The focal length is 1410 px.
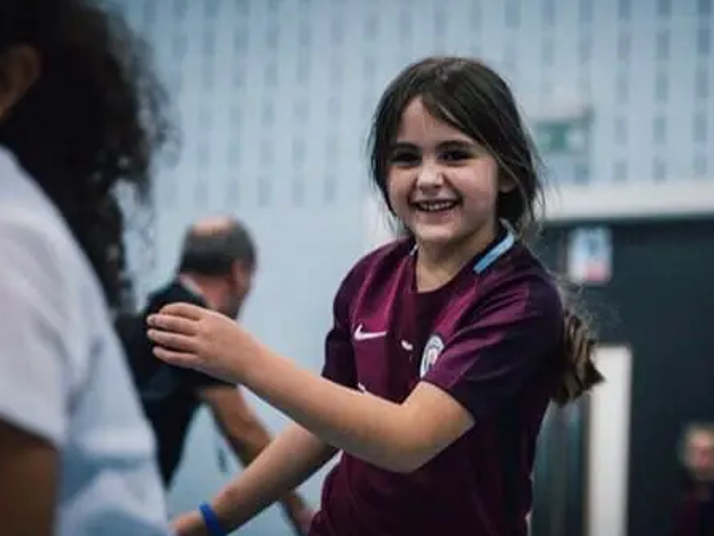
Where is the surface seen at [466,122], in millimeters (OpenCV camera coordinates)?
(120, -160, 1551)

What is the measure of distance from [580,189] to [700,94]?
54 centimetres

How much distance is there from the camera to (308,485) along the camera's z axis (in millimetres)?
1747

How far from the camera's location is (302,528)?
2.16m

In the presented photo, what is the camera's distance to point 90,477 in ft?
2.21

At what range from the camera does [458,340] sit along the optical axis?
1442 mm

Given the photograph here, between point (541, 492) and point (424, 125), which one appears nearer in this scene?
point (424, 125)

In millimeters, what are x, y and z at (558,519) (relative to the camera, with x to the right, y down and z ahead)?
(744, 927, 5196)

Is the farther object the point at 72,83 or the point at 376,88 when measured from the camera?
the point at 376,88

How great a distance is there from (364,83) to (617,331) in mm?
1351

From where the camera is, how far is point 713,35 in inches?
196

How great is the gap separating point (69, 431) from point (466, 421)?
2.52 feet

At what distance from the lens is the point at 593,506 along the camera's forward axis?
5.20 metres

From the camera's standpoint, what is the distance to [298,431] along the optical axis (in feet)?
4.85

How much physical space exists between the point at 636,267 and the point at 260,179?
1.49 meters

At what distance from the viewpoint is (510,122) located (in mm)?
1589

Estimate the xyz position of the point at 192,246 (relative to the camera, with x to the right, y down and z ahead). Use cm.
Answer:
(-31, -4, 265)

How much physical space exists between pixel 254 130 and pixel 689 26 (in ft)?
5.64

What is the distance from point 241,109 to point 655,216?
5.49ft

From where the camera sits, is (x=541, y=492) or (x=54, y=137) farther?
(x=541, y=492)

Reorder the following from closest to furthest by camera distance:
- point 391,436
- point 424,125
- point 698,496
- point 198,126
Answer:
point 391,436 < point 424,125 < point 698,496 < point 198,126

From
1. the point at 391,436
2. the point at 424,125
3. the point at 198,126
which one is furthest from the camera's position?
the point at 198,126

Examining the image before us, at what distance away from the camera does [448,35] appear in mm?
5392
